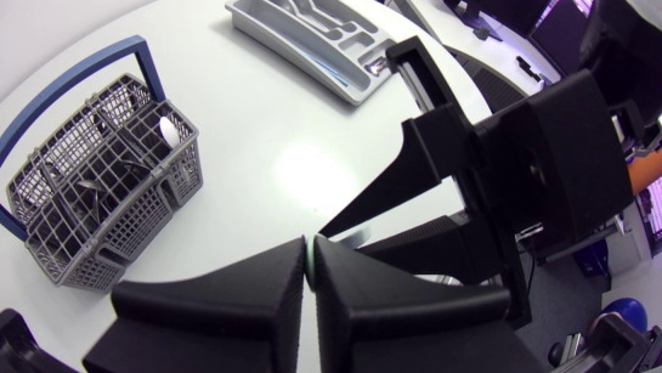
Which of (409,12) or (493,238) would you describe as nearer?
(493,238)

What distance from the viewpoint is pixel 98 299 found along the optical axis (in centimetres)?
23.1

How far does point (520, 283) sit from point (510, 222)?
0.03 meters

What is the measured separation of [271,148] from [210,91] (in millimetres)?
154

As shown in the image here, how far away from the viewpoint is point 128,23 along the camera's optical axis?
424 millimetres

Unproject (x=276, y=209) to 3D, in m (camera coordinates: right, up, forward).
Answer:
(-0.074, -0.032, 0.370)

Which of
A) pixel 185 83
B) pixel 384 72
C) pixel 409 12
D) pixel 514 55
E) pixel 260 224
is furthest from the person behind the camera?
pixel 514 55

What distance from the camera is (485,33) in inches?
38.89

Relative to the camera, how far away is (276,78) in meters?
0.47

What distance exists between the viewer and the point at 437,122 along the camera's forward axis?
0.11 m

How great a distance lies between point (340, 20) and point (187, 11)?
0.39 meters

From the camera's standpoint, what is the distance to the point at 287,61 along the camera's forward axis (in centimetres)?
50.5

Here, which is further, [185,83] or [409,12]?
[409,12]

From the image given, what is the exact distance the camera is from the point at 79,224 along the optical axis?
6.69 inches

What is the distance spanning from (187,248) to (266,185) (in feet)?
0.46

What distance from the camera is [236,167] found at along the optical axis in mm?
376

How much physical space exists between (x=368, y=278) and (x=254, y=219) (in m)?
0.31

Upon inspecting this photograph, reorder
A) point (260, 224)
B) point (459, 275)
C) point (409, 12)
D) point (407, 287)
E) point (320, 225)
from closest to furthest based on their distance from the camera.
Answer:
point (407, 287) → point (459, 275) → point (260, 224) → point (320, 225) → point (409, 12)

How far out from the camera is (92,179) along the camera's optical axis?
0.646ft

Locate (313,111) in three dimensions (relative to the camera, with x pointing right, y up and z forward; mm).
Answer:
(-29, 131, 467)

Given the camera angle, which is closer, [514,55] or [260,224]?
[260,224]

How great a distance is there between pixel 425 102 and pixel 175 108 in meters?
0.25

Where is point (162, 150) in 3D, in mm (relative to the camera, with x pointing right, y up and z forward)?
(-168, 35, 236)
